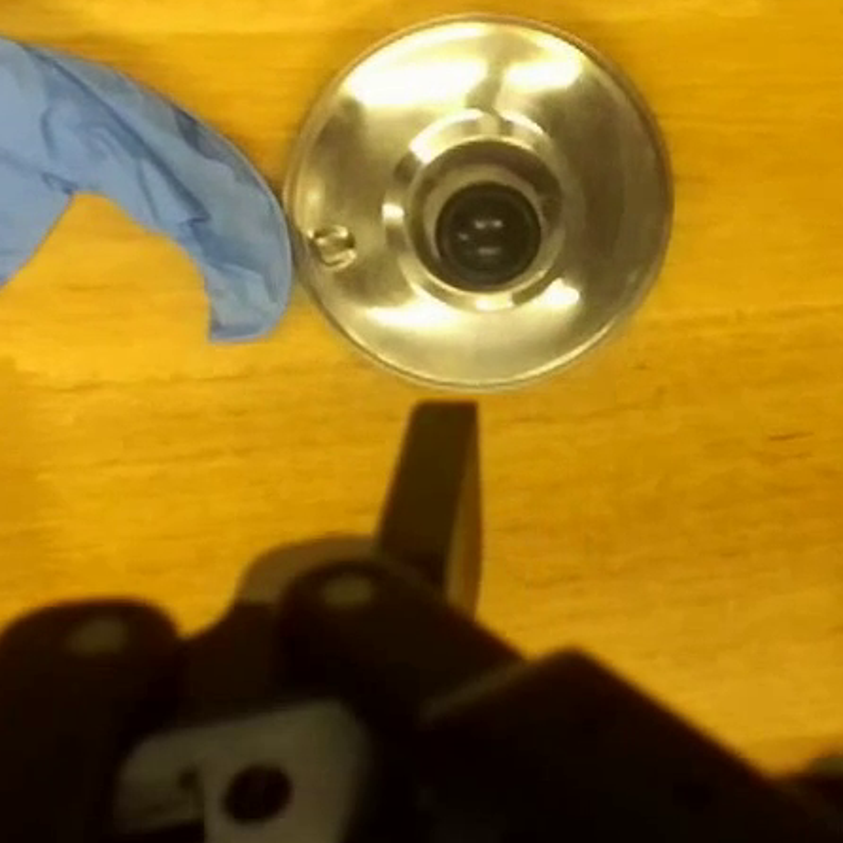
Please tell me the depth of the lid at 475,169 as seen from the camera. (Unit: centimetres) Approximately 32.6 centimetres.
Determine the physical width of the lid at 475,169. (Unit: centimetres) I'd say 9.3 centimetres.
